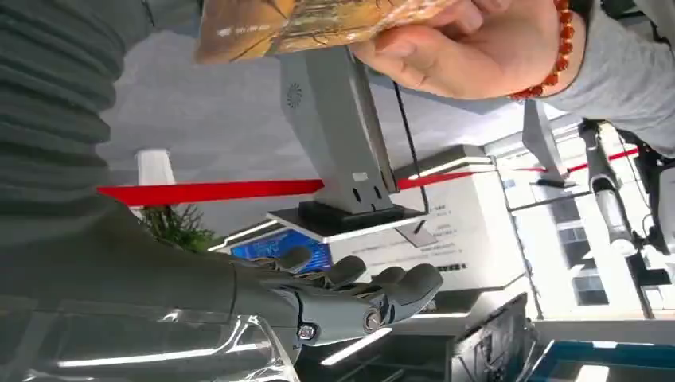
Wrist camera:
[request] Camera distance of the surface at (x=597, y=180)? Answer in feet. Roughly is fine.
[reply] 5
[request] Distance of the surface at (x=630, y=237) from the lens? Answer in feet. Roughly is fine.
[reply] 5
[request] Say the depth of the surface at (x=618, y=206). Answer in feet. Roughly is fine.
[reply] 5
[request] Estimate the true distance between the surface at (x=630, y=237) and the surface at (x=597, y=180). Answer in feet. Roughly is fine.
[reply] 1
